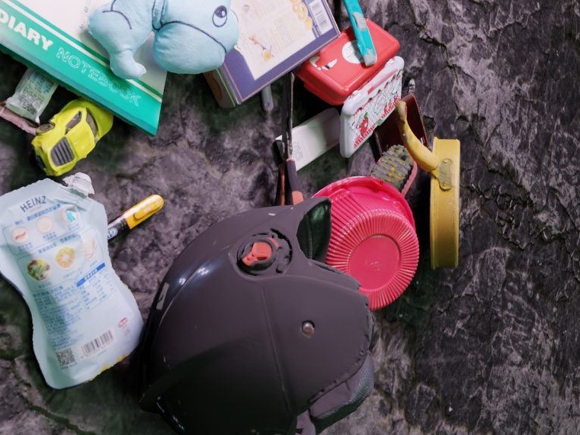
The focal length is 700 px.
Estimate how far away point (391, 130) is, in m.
1.06
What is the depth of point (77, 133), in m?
0.65
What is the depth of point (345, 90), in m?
0.92
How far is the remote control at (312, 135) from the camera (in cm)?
92.2
